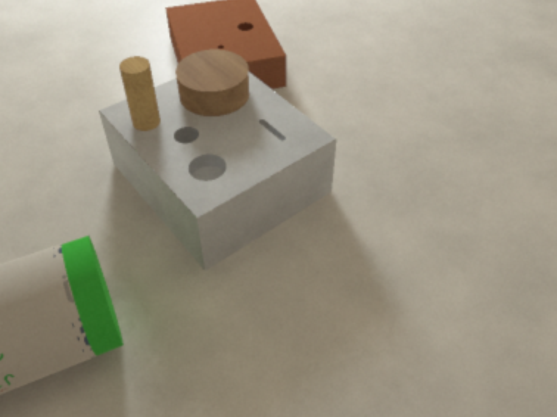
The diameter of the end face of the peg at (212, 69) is 53 millimeters.
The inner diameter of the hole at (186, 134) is 18 millimeters.
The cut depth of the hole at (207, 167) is 11 millimeters.
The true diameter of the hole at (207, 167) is 25 millimeters.
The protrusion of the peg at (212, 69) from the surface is 23 millimeters.
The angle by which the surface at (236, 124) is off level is 0 deg.
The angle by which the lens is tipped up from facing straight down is 41 deg.
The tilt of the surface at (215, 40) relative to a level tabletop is 1 deg.
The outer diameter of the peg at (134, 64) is 20 millimeters.
